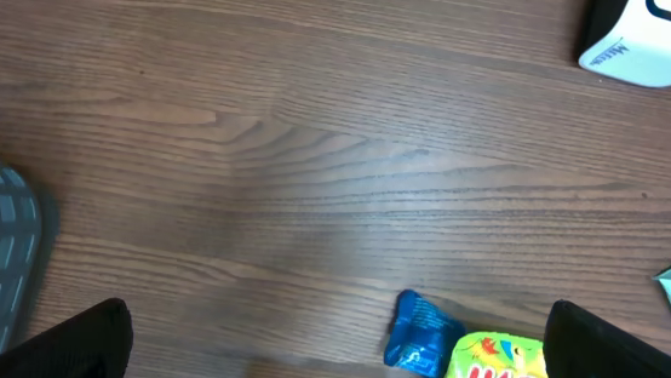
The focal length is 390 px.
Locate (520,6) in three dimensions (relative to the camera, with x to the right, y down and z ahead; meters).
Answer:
(0.169, -0.167, 0.356)

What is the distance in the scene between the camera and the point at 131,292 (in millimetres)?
328

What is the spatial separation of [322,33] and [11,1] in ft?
0.887

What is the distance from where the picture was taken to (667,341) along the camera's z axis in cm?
35.0

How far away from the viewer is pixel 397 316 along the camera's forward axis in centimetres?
32.5

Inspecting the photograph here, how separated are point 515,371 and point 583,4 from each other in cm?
32.7

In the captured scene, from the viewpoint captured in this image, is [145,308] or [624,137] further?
[624,137]

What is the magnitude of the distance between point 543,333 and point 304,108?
0.282m

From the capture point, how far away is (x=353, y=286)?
0.338 metres

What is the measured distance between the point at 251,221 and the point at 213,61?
0.143 meters

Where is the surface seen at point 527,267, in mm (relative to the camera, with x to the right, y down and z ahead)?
(169, 69, 346)

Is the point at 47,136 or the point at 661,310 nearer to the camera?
the point at 47,136

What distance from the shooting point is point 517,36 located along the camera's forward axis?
0.354m

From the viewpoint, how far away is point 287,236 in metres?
0.337

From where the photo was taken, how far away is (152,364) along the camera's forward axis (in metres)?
0.327

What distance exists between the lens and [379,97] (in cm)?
34.6

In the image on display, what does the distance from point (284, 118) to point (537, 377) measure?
11.04 inches

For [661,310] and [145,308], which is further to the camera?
[661,310]

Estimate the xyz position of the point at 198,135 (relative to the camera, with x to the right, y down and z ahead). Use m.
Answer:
(-0.118, -0.046, 0.336)

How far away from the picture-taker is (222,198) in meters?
0.335

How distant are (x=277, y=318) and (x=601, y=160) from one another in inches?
12.57
